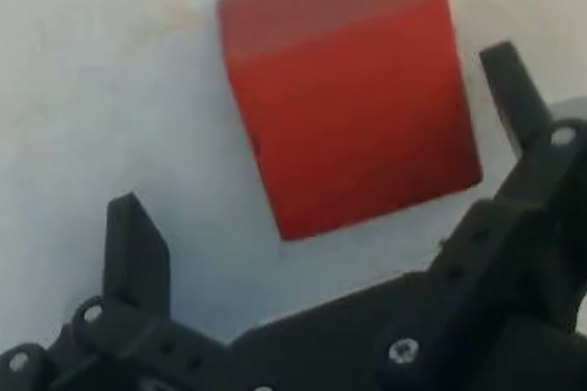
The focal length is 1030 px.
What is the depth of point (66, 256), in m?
0.308
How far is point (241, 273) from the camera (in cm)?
31.1
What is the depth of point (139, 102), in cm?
28.2
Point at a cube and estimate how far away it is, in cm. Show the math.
Position in the image: (352, 83)
Edges: (242, 121), (457, 53)
Span in pixels = sqrt((457 - 242)**2 + (121 - 53)**2) = 225 px
True span ~ 4.8 cm
Depth = focal length * true span / span in pixels = 1030 * 4.8 / 225 = 22.0 cm
